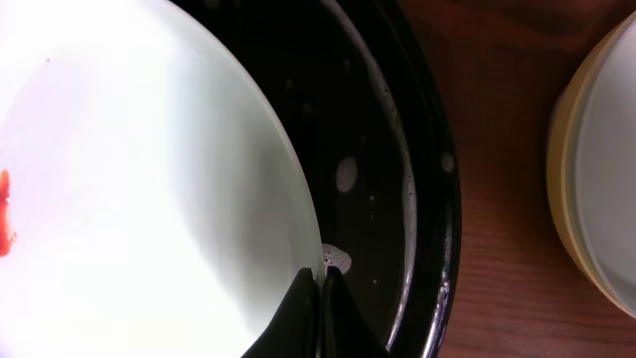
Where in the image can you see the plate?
[149,149]

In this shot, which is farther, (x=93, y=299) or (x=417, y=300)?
(x=417, y=300)

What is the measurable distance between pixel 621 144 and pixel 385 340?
0.161 m

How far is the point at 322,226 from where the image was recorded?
159 mm

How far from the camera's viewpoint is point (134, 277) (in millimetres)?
139

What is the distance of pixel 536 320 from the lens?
0.180 metres

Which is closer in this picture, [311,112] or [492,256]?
[311,112]

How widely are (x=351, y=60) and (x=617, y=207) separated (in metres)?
0.164

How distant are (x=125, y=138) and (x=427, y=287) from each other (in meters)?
0.153

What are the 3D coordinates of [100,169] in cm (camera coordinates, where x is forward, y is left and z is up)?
(13.6, 9.1, 0.3)

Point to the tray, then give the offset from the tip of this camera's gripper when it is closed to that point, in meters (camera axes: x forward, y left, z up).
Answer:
(398, 149), offset (0.062, -0.041, 0.048)

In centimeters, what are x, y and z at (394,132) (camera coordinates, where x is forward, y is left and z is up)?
(15.6, -3.8, 2.2)

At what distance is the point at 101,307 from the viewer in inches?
5.43

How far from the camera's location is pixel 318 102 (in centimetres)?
15.2

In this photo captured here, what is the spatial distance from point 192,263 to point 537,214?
178 mm

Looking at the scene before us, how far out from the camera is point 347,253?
16.1 centimetres

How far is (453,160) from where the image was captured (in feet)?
0.472

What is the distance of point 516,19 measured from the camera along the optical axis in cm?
16.1

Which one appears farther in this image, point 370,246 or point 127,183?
point 370,246
